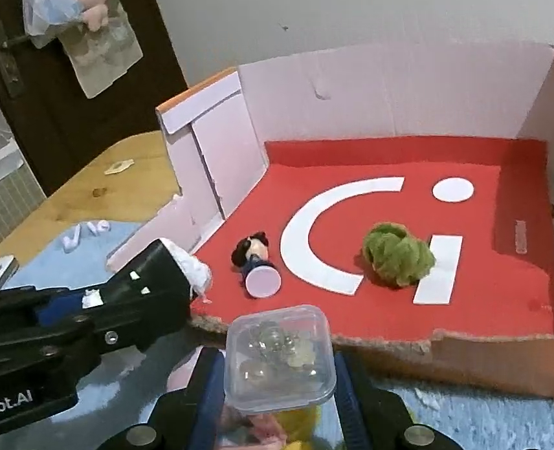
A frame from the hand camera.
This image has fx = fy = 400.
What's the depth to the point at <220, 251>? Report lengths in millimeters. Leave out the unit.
301
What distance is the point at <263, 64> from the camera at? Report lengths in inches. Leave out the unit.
13.2
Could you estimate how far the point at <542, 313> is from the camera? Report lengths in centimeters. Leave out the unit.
16.5
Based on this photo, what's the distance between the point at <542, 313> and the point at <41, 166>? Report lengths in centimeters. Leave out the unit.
129.7
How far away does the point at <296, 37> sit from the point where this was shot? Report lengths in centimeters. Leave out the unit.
133.4
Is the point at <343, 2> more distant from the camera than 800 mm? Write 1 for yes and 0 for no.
1
